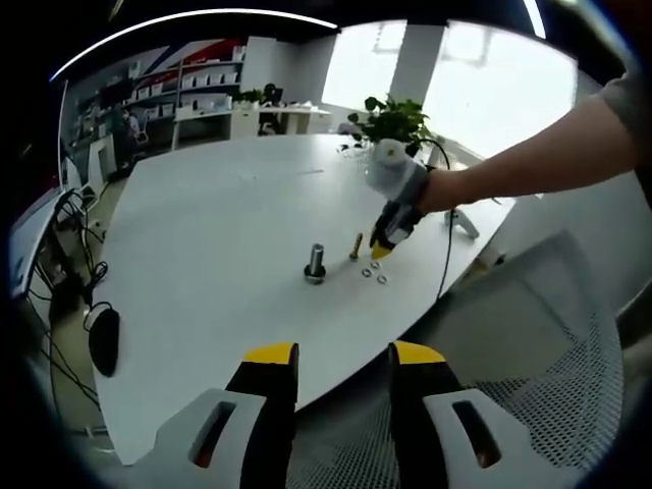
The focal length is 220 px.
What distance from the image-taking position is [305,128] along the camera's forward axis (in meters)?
2.992

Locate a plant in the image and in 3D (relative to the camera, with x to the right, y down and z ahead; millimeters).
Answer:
[392,117], at (255, -625, 875)

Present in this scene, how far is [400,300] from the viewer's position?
359 millimetres

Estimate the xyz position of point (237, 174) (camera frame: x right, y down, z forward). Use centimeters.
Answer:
(-33.5, -24.3, 62.8)

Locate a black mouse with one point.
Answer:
(102, 336)

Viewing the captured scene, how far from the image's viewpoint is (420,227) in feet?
1.858

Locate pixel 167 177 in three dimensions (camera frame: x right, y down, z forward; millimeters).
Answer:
(-612, -252, 557)

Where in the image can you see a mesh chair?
(531, 336)

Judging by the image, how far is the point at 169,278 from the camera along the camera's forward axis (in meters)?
0.288

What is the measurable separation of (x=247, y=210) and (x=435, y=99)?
9.328 ft

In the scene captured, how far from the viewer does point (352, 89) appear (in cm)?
322.0

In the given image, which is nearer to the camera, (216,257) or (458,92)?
(216,257)

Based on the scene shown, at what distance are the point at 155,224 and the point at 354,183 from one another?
24.19 inches

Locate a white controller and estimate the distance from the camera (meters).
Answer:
(460, 219), 0.598 meters

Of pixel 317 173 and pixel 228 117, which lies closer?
pixel 317 173

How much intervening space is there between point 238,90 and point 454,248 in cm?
566.3

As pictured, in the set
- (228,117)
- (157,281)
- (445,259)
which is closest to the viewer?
(157,281)

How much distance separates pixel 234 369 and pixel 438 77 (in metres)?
3.198

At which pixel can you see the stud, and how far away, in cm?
(315,263), 33.3 cm

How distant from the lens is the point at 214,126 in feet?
11.134

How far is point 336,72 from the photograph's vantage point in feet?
10.668

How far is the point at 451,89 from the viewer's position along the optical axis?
1875 millimetres
